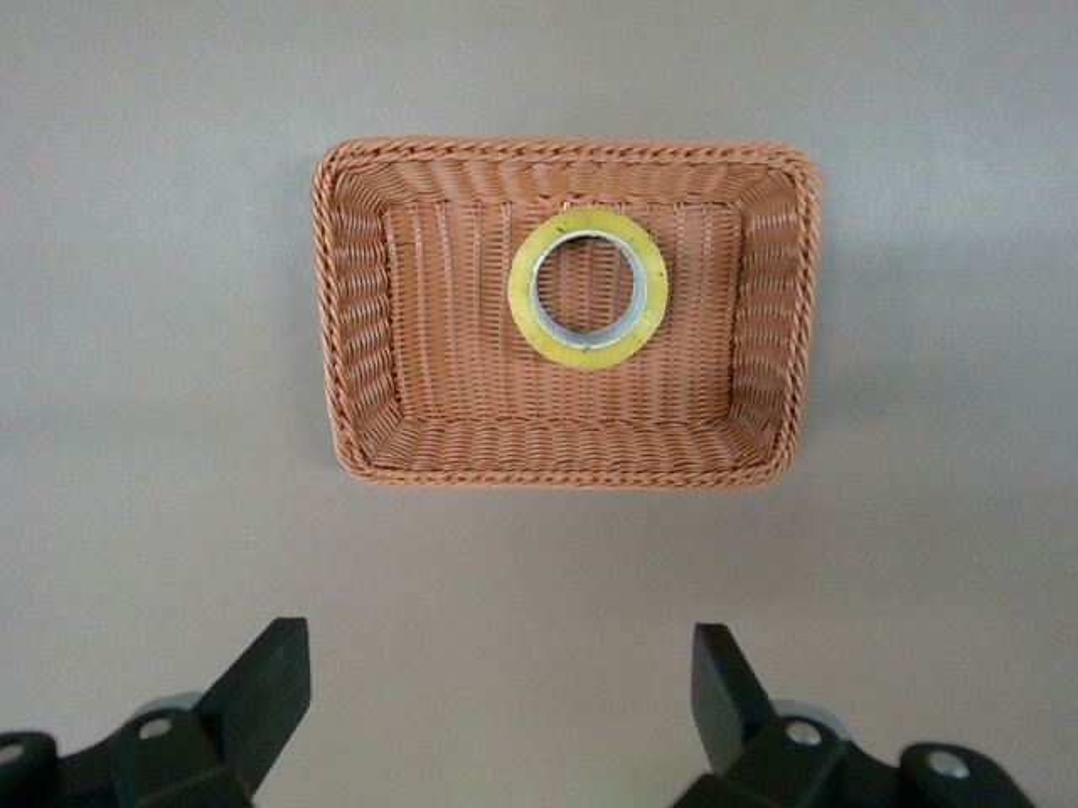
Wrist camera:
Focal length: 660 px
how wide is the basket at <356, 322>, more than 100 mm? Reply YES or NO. YES
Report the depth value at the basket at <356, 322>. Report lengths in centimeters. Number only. 48.9
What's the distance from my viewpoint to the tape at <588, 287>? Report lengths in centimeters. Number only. 51.5
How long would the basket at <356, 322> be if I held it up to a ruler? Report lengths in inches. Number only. 13.7
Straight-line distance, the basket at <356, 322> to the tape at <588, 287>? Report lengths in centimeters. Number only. 18.1
